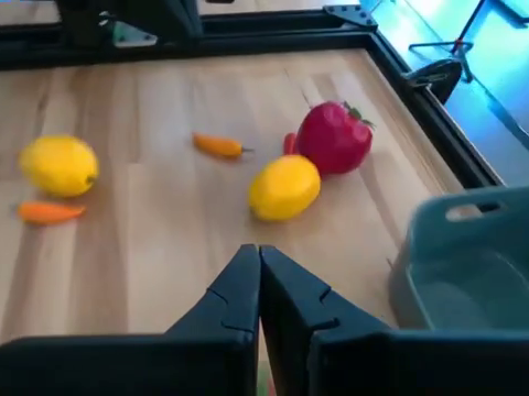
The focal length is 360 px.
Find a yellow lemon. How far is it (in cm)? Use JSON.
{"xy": [57, 160], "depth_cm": 29.2}
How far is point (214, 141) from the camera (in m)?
0.36
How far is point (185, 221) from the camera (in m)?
0.31
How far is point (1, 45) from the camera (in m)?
0.42
